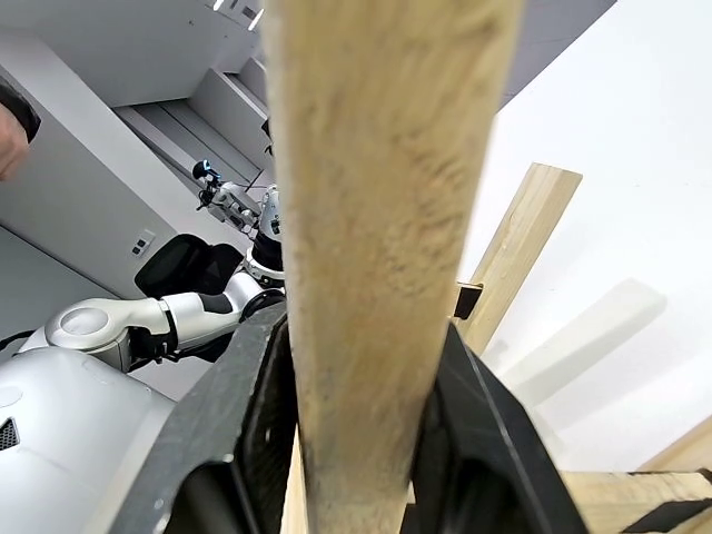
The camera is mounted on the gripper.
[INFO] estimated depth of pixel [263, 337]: 69 mm.
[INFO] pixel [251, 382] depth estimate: 66 mm.
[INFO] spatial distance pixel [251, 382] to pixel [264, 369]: 3 mm.
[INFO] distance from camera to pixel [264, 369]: 66 mm.
